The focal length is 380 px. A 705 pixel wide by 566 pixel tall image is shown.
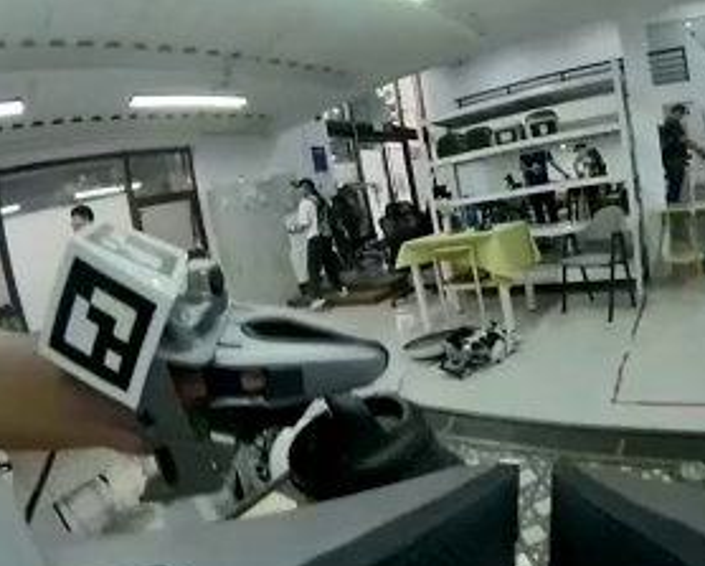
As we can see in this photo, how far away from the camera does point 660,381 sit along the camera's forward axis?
1322 millimetres

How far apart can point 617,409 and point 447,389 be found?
0.94 metres

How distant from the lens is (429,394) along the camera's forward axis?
6.713 feet

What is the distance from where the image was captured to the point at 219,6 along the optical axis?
276.8 cm

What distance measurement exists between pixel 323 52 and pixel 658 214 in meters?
3.63

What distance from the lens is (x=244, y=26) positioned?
314.3 centimetres

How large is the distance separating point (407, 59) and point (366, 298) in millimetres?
2736

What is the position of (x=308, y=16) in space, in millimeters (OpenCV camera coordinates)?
(-539, -2211, 3084)

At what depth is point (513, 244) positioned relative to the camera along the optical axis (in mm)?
2535

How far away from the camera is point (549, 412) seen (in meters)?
1.49

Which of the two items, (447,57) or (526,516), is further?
(447,57)

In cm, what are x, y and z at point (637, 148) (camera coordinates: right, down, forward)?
(228.3, -118.9, 249.1)

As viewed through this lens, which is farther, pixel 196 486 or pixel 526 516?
pixel 526 516

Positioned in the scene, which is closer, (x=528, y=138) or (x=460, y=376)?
(x=460, y=376)

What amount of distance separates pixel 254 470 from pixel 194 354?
133.8cm

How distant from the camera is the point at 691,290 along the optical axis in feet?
6.91

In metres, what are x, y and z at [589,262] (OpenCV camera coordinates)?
(1.549, -0.139, 2.222)

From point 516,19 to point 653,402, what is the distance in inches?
143.07

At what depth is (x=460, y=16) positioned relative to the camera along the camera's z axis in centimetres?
306.4

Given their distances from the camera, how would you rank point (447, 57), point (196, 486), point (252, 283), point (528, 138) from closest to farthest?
1. point (196, 486)
2. point (528, 138)
3. point (447, 57)
4. point (252, 283)

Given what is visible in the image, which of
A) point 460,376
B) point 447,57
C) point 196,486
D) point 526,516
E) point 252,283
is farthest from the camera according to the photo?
point 252,283

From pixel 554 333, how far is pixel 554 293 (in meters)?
0.97

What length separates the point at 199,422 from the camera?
9.38 inches
